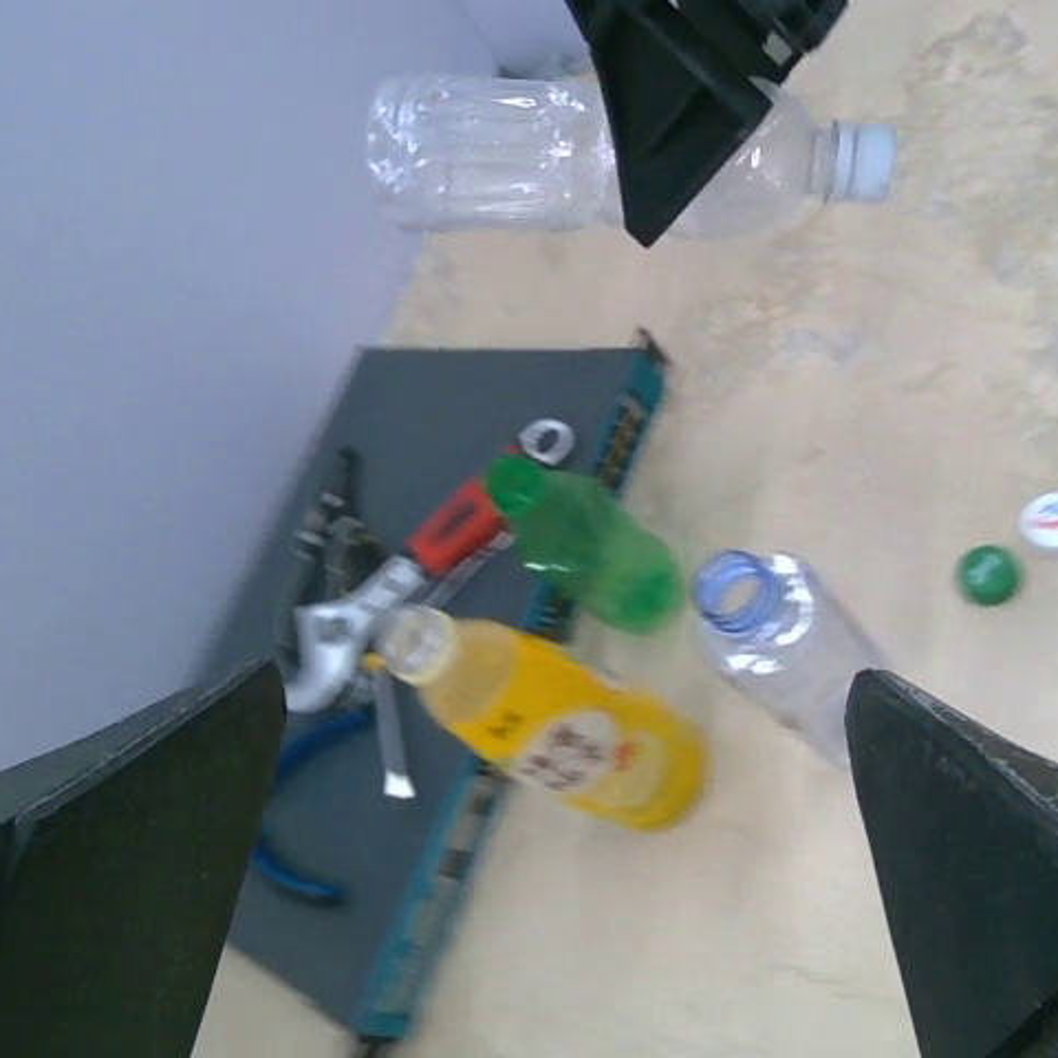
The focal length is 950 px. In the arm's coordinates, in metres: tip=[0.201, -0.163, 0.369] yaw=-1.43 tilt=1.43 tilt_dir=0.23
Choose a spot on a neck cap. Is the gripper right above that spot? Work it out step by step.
Neck cap: at (860, 155)
Spot straight below the gripper: (1018, 970)
Offset right in the image ≈ 0.041 m, ignoring height (the point only appears left of the landing spot because of the viewpoint)
Offset up in the image ≈ 0.270 m
Image right, in the arm's axes = (cos(yaw), sin(yaw)) = (cos(-1.43), sin(-1.43)) = (0.140, -0.990)
Image up, in the arm's axes = (-sin(yaw), cos(yaw)) = (0.990, 0.140)
Move = offset right × image right + offset up × image up = 0.041 × (0.140, -0.990) + 0.270 × (0.990, 0.140) = (0.273, -0.003) m
New position = tip + move = (0.201, -0.163) + (0.273, -0.003) = (0.474, -0.166) m
Distance to move = √(0.273² + (-0.003)²) = 0.273 m
Lined up (within 0.02 m)? 0.273 ≥ 0.02, so no
